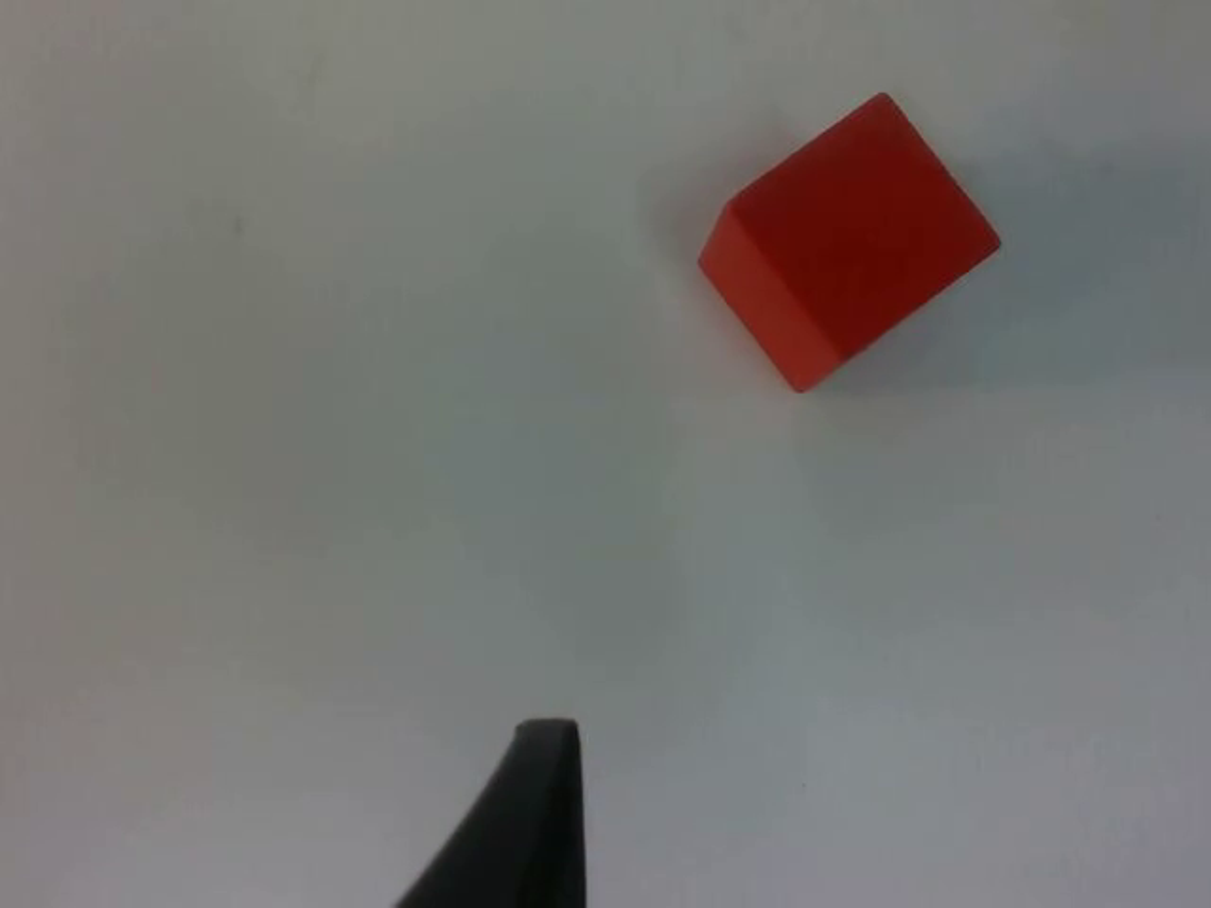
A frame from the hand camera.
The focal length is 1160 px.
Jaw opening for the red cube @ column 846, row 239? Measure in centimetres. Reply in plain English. Around 6.5 cm, I'd say.
